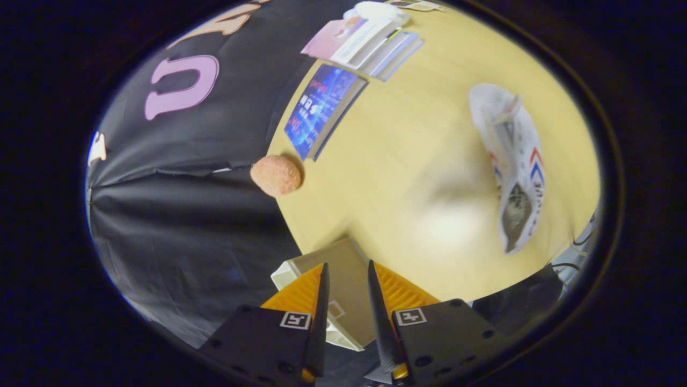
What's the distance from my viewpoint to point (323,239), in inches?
25.0
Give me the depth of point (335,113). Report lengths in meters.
0.424
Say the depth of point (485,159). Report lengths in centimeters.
23.6
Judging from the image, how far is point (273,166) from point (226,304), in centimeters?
68.2
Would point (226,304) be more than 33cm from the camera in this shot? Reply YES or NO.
YES
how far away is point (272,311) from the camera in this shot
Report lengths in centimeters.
6.6
